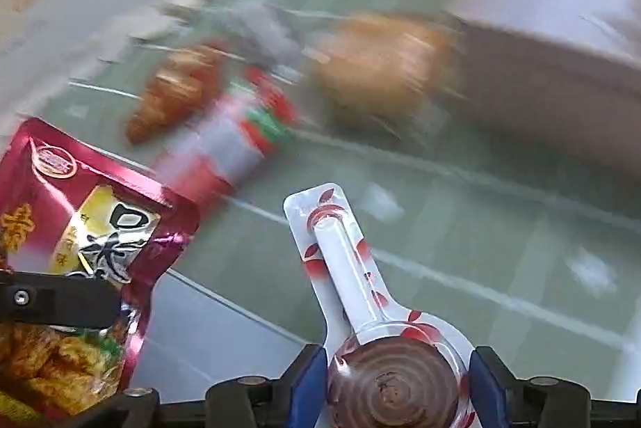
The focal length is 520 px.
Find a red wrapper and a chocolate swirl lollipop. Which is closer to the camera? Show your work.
Red wrapper: pixel (59, 208), depth ≈ 16.5 cm
Chocolate swirl lollipop: pixel (395, 387), depth ≈ 12.9 cm
Depths: 12.9 < 16.5
Closer to the camera: chocolate swirl lollipop
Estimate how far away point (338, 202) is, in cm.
18.0
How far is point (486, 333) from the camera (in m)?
0.203
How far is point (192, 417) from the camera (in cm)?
8.4
